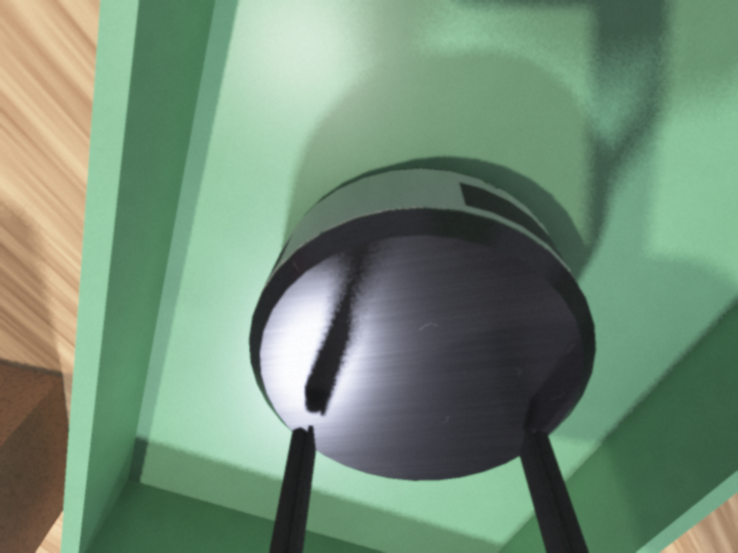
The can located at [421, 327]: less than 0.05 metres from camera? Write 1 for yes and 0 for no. 0
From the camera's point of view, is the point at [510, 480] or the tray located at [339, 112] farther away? point at [510, 480]
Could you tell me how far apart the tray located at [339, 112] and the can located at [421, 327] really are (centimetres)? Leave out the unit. 5.7
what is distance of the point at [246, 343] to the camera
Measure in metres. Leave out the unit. 0.160
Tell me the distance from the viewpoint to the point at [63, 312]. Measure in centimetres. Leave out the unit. 16.3
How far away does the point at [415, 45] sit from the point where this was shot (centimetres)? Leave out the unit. 11.1
